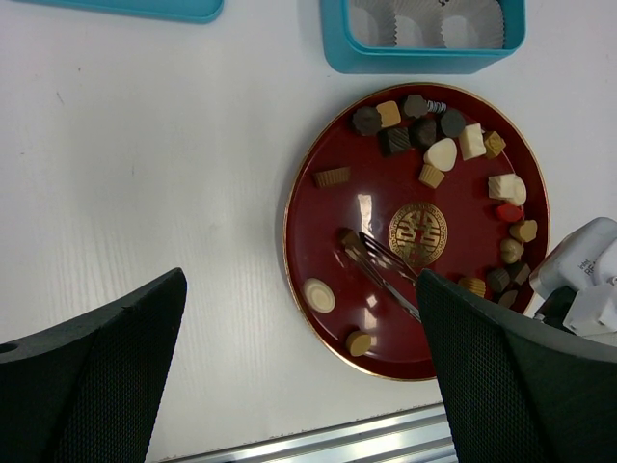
> Taking depth into account, what's the distance between the surface at (x=418, y=332) and the surface at (x=585, y=26) (inches)? Round it.
16
> What's the depth of the surface at (x=418, y=332) in this frame (inches)? Round it.
16
> How far is the surface at (x=387, y=196) away from the surface at (x=258, y=223) (inches)? Round it.
5
> Would you say the surface at (x=585, y=26) or the surface at (x=356, y=21) is farther from the camera?
surface at (x=585, y=26)
> Quick one: depth of the surface at (x=261, y=46) (inches)? Round it.
14
